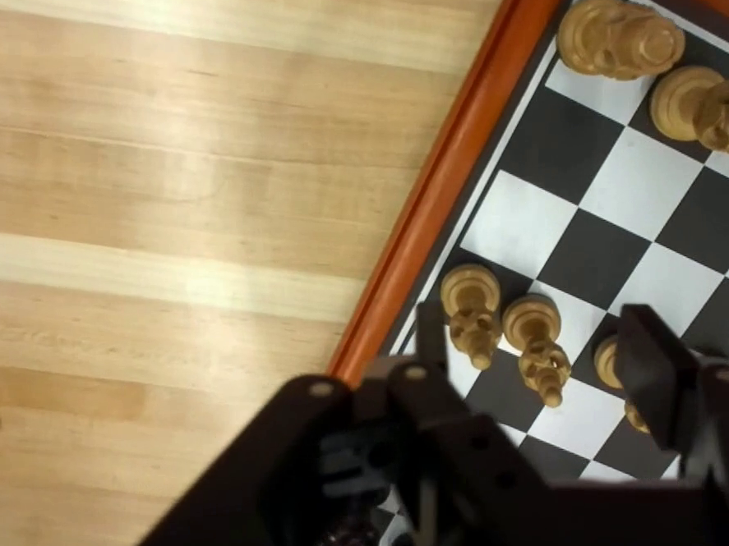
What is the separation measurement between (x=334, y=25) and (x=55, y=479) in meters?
0.314

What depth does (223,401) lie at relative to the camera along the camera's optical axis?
348 mm

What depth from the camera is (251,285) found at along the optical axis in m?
0.318

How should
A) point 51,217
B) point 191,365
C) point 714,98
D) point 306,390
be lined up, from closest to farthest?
point 306,390, point 714,98, point 51,217, point 191,365

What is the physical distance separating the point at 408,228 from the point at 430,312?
0.420 feet

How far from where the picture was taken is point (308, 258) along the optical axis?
308 millimetres

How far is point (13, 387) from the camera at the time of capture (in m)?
0.363

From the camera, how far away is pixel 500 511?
77 mm

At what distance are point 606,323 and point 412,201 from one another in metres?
0.110

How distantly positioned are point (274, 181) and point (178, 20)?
7.9 centimetres

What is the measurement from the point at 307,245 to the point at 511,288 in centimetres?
10.3

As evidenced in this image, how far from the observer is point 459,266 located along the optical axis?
0.900 feet

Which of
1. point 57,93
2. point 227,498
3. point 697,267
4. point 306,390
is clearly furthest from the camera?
point 57,93

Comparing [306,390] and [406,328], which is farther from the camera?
[406,328]

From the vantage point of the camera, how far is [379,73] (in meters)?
0.271

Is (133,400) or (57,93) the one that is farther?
(133,400)

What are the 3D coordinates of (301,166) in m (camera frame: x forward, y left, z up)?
(0.291, 0.029, 0.051)

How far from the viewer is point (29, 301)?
0.339m

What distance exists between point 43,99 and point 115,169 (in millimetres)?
42

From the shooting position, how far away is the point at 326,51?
27.1 cm

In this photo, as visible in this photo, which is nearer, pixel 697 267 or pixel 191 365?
pixel 697 267

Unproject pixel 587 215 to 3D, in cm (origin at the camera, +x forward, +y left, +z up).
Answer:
(26.1, -10.0, 2.6)

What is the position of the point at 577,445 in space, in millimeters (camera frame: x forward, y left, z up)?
(308, -112, -91)
